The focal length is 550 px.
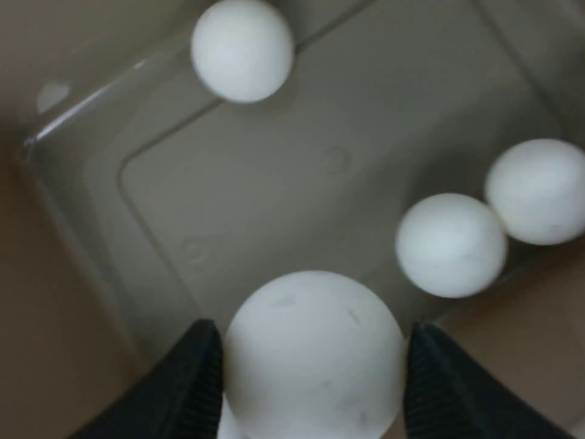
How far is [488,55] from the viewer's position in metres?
0.234

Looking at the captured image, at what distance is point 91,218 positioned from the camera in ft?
0.808

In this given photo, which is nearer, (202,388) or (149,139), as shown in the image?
(202,388)

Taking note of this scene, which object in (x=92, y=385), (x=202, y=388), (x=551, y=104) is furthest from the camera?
(x=551, y=104)

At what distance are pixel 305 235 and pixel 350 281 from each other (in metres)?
0.129

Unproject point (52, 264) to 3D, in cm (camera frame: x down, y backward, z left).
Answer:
(1.9, -23.3, 10.0)

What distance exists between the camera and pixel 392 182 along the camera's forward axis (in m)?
0.234

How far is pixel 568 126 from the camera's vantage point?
9.03 inches

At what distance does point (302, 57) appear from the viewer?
0.242 metres

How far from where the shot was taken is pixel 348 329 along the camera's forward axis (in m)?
0.098

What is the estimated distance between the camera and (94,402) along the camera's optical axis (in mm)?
206

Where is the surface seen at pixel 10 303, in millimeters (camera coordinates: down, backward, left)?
(30, -201, 102)

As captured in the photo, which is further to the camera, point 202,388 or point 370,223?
point 370,223

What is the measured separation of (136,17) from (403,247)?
13.9cm

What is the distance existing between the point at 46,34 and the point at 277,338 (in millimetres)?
162

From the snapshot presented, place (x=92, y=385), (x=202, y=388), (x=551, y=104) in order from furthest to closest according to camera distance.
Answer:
(x=551, y=104) > (x=92, y=385) > (x=202, y=388)

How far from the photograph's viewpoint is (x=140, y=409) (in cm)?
8.2

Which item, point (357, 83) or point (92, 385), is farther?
point (357, 83)

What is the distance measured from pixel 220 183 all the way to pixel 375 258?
75 millimetres

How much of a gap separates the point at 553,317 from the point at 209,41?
6.31 inches

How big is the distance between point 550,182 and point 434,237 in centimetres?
4.6

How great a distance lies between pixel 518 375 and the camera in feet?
0.567

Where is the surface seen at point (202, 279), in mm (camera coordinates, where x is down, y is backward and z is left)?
(26, -240, 39)
